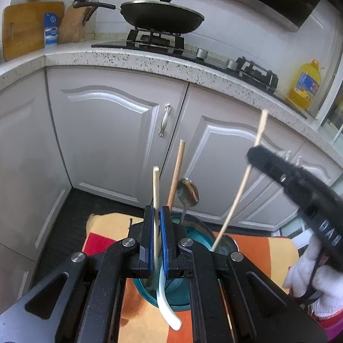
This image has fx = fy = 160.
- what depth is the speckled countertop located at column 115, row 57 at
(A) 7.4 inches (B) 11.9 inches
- (B)
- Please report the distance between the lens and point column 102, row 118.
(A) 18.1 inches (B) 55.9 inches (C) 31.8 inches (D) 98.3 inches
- (A)
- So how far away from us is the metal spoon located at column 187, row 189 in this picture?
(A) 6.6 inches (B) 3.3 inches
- (A)
